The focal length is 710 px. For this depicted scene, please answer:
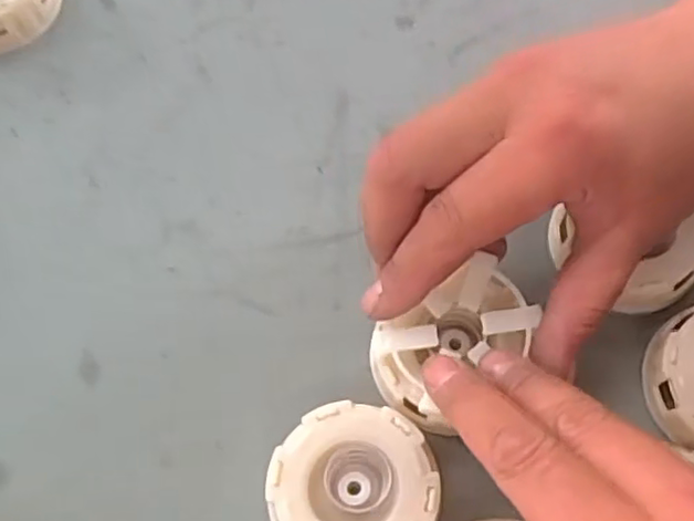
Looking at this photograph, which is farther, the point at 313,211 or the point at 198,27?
the point at 198,27

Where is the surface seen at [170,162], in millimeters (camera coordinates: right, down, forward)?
(-78, -43, 327)

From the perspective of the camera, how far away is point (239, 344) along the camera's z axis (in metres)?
0.292

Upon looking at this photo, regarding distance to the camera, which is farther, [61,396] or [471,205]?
[61,396]

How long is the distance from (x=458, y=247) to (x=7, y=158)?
21.3 centimetres

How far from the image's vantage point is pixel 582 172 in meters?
0.206

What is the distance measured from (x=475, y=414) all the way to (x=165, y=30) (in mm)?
245

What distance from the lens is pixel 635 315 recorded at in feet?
0.934

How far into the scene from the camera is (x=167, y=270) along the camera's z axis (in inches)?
12.06

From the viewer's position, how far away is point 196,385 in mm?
287

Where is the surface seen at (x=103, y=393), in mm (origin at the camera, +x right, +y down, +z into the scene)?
(-97, 53, 287)

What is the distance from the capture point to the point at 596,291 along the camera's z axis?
236mm

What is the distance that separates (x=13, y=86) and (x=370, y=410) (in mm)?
222

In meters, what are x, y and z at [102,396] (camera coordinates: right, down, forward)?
(-0.097, 0.055, 0.287)

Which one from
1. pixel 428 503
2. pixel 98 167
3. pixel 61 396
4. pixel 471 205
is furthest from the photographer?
pixel 98 167

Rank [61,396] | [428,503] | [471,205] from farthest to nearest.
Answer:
[61,396] > [428,503] > [471,205]

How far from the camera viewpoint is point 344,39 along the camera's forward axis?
1.142 feet

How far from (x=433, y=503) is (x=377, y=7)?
0.234m

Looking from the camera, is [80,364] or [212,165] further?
[212,165]

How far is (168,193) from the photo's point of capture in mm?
320

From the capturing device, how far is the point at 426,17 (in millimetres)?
348

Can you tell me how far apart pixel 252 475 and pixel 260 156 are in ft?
0.466

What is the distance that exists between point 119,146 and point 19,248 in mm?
61
